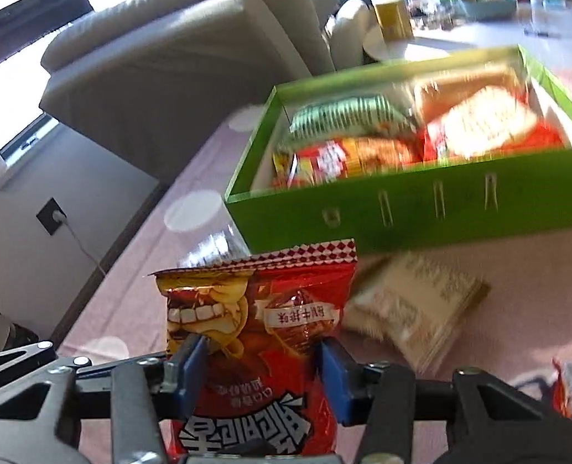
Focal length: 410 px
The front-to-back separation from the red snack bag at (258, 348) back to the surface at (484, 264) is 12.3 cm.
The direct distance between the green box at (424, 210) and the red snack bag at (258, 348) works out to 17.2 cm.
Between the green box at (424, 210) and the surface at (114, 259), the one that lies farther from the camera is the surface at (114, 259).
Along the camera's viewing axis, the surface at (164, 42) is 60.0 cm out.
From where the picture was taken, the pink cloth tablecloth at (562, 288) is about 21.6 cm away.
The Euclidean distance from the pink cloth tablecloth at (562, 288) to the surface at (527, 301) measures 2.7 cm.
